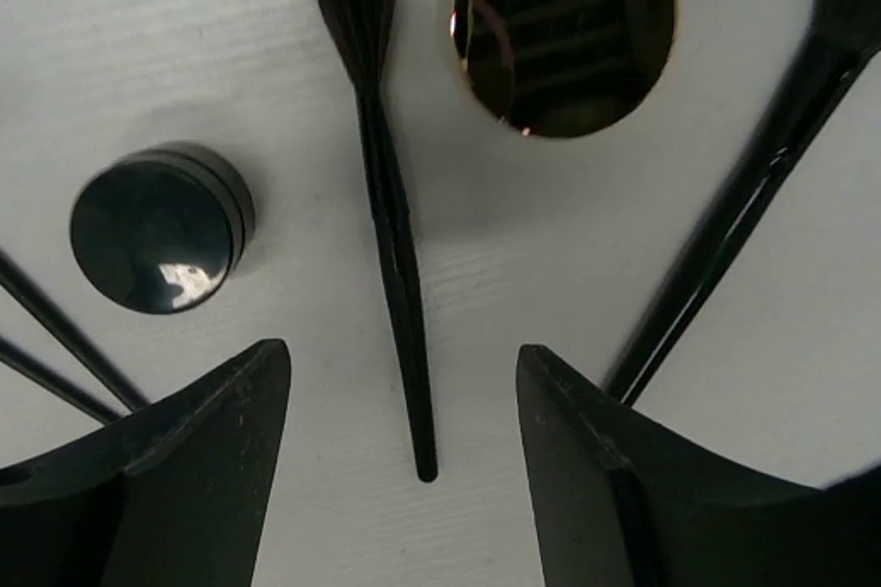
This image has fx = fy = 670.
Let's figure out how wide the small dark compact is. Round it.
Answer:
5 centimetres
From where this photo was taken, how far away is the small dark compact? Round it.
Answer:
19 centimetres
